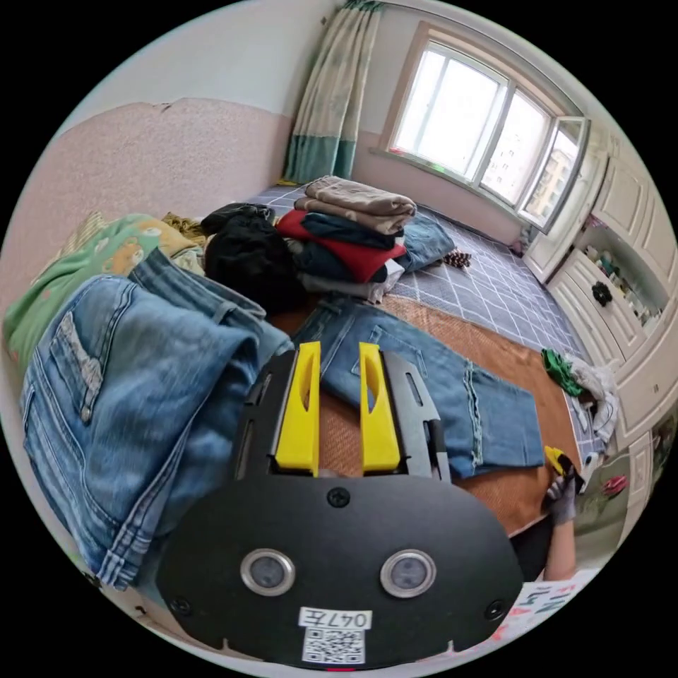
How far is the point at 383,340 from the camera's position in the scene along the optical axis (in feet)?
1.898

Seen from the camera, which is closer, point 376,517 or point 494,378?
point 376,517

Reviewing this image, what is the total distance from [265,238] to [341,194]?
0.292 m

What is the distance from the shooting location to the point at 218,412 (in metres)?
0.148

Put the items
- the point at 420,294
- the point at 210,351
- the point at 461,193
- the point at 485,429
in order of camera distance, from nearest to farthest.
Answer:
the point at 210,351 < the point at 485,429 < the point at 420,294 < the point at 461,193

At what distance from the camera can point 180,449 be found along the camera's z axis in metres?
0.113

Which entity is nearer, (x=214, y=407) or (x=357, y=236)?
(x=214, y=407)

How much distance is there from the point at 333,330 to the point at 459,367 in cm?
43.3

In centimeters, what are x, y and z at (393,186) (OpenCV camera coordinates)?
(61.7, -183.9, 183.4)

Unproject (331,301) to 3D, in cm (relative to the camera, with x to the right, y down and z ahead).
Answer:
(-2.8, -13.6, 61.5)

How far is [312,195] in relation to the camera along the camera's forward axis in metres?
0.551

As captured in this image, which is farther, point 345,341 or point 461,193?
point 461,193

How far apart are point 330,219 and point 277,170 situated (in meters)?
1.789

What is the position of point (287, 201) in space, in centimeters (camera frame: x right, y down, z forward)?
(-40.4, -109.1, 126.3)

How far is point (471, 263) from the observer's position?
1304mm

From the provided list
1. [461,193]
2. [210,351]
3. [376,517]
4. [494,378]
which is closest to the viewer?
[376,517]

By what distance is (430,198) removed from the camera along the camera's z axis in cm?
186.1

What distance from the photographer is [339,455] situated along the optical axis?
365mm

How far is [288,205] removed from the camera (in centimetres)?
119.6

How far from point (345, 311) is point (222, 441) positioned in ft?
1.704

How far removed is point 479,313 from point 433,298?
31.2 cm

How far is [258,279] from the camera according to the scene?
1.484 ft

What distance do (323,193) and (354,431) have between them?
68.7 cm
